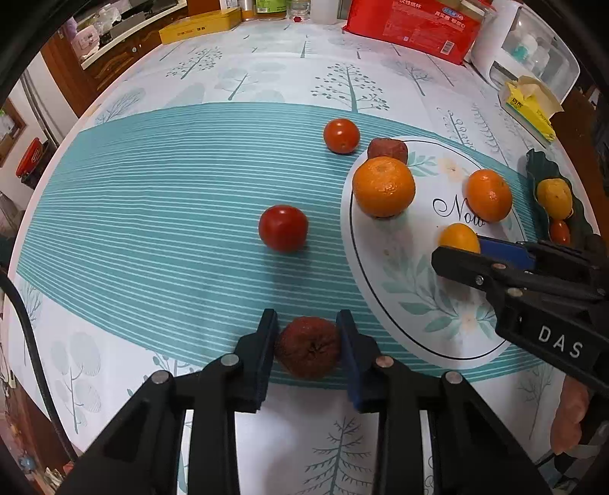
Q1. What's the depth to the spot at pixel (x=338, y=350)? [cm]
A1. 10.4

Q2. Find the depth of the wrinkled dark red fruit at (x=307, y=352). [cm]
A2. 10.1

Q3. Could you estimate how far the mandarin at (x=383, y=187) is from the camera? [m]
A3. 0.123

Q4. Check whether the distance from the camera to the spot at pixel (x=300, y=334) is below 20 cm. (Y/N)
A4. Y

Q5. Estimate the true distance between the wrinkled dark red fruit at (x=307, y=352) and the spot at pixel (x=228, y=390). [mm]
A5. 43

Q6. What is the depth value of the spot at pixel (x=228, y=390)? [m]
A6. 0.067

